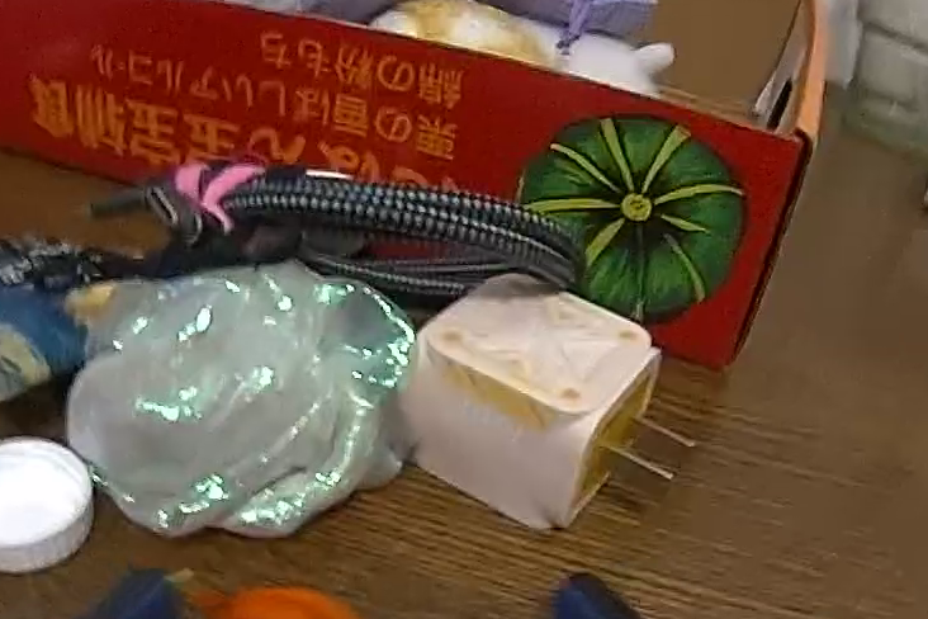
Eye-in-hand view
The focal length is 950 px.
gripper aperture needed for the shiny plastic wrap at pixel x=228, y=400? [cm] 6.4 centimetres
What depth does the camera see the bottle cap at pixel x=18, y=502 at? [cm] 17.8 centimetres
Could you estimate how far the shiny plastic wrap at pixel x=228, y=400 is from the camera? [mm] 166 millimetres
